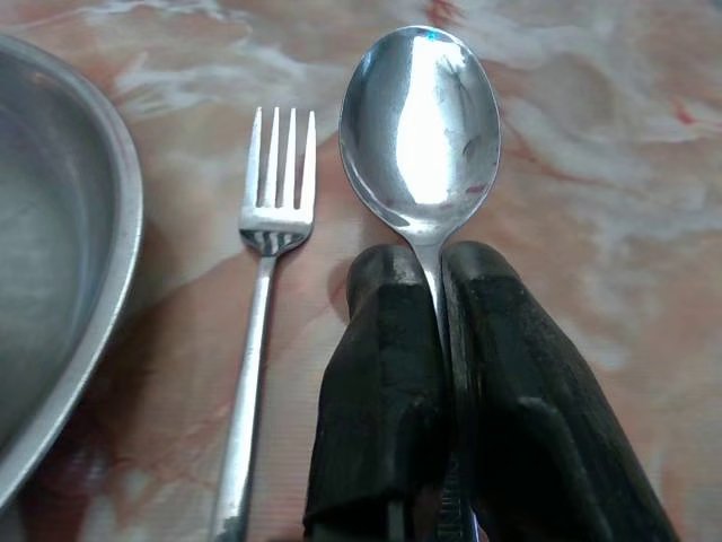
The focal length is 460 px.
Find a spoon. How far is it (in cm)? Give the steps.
Location: (420, 125)
Edge pixels: (349, 178), (477, 208)
Apparent size = sqrt((477 - 349)**2 + (208 - 178)**2) = 131 px
True size ~ 3.5 cm
Depth = focal length * true size / apparent size = 460 * 3.5 / 131 = 12.3 cm
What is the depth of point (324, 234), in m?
0.14
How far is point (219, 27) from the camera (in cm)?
21.4
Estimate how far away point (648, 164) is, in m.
0.19
